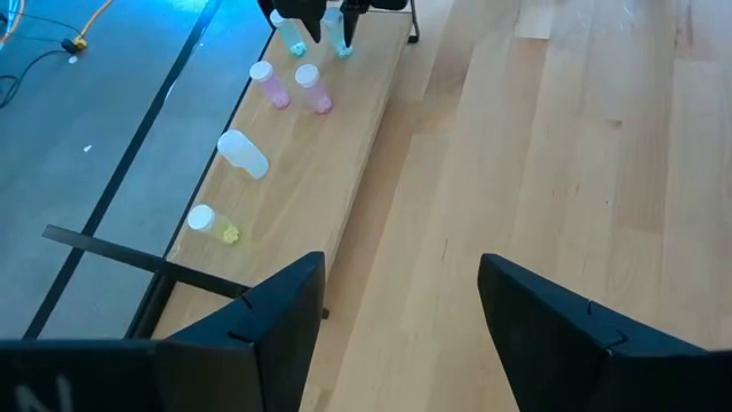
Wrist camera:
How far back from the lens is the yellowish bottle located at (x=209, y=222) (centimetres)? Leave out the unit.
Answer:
37.0
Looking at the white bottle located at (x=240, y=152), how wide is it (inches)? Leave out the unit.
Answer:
1.2
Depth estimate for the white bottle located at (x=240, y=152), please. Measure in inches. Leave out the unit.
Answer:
15.8
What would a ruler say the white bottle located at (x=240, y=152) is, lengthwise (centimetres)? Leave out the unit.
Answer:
6.7
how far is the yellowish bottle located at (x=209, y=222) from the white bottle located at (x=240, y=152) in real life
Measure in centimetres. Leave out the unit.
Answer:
8.3
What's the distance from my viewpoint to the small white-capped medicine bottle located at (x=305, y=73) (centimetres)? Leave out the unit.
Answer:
40.5
